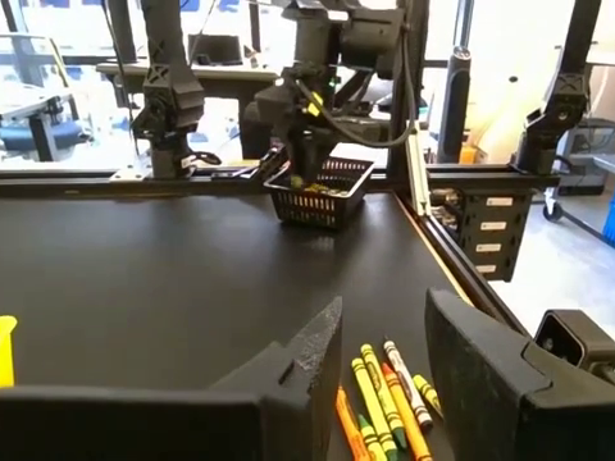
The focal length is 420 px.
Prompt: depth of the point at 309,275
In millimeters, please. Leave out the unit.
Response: 431

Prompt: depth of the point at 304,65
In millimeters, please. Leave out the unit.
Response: 451

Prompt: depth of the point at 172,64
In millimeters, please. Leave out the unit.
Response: 607

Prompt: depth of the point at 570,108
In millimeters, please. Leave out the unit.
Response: 613

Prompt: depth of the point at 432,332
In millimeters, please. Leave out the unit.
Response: 89

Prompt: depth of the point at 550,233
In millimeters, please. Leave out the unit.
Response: 2334

